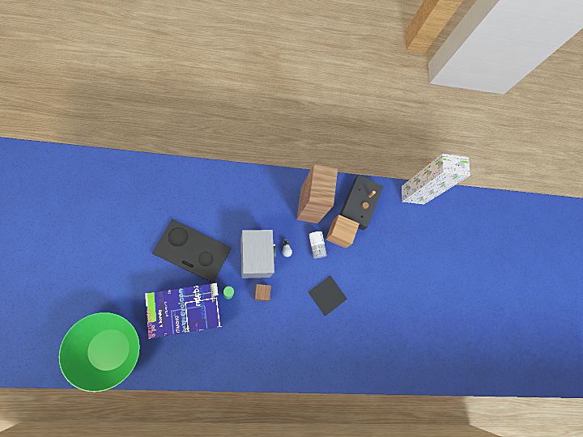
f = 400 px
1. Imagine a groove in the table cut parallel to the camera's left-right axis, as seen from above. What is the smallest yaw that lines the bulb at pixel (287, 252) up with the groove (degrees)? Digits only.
83
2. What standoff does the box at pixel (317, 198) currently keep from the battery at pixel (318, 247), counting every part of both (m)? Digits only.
0.027
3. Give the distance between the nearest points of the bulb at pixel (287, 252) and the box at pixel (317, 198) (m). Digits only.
0.061
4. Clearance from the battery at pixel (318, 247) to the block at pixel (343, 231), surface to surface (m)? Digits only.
0.011
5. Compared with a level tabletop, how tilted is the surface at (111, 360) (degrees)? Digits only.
0
